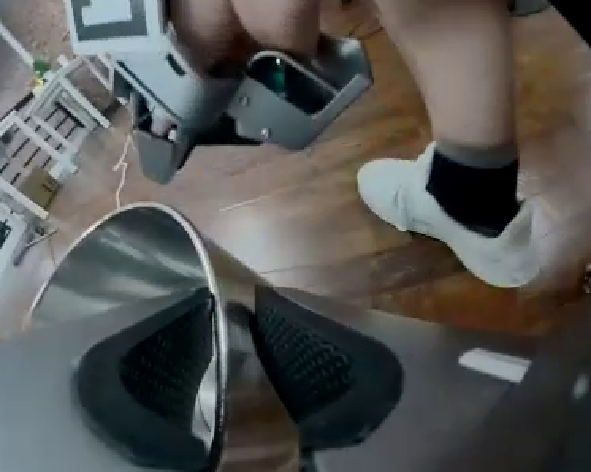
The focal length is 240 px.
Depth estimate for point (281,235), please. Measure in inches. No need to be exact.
17in
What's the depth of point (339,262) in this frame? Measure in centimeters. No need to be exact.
38cm
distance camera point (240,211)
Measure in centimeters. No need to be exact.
50cm
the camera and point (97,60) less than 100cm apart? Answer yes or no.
No
